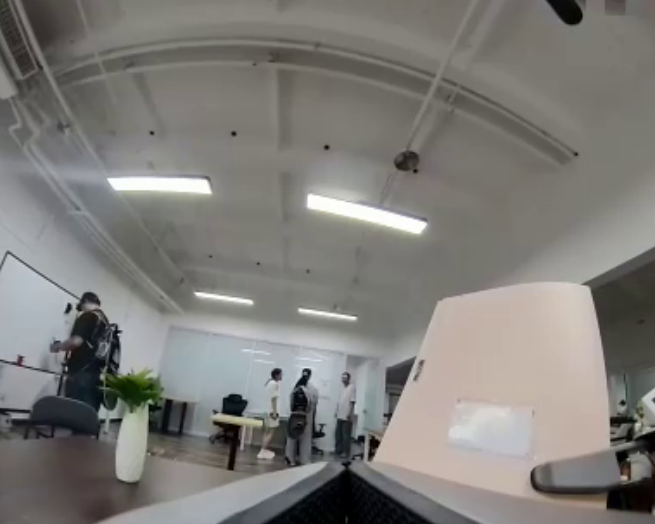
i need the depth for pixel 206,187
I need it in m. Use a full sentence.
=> Relative to the camera, pixel 206,187 sits at a depth of 2.57 m.
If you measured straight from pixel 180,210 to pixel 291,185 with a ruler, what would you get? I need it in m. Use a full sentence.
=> A straight line from pixel 180,210 to pixel 291,185 would be 2.06 m long.
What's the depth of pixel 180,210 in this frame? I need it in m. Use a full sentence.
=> Measured from the camera, pixel 180,210 is 4.24 m away.
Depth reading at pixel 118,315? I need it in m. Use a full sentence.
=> Pixel 118,315 is at a depth of 4.03 m.
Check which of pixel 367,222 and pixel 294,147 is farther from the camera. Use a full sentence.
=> Between pixel 367,222 and pixel 294,147, the more distant from the lens is pixel 367,222.
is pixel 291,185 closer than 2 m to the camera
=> Nope.
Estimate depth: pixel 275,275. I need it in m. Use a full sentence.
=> The scene depth at pixel 275,275 is 5.71 m.
